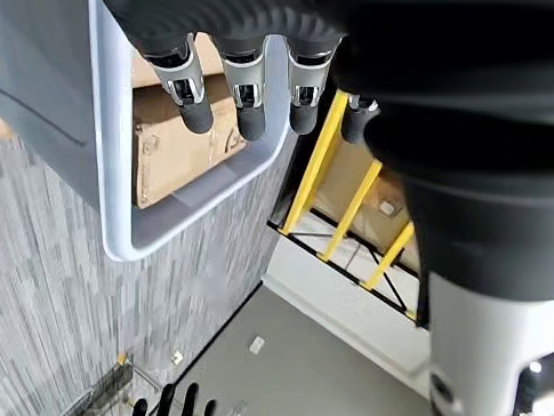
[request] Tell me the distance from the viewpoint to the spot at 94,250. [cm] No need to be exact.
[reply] roughly 112 centimetres
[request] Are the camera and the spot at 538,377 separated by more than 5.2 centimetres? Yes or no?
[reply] yes
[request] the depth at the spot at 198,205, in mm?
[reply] roughly 534 millimetres
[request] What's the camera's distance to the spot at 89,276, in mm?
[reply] roughly 1175 millimetres
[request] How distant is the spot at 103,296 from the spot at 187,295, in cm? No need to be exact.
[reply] roughly 80 centimetres
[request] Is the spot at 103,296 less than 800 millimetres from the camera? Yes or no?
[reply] no
